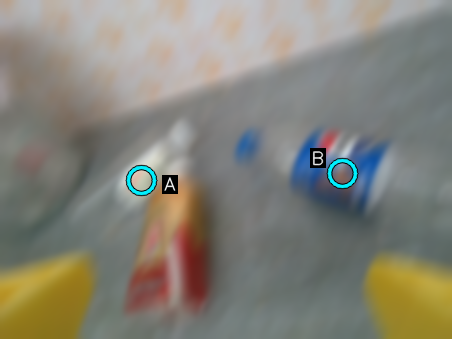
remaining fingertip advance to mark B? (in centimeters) 15.7 cm.
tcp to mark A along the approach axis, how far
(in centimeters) 27.4 cm.
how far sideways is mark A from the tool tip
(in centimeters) Left: 12.4 cm.
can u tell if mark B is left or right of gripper Right.
